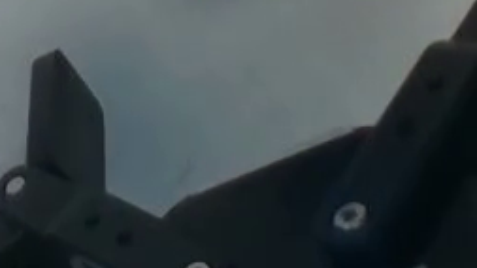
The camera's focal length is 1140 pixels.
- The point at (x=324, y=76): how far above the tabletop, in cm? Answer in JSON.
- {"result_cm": 0}
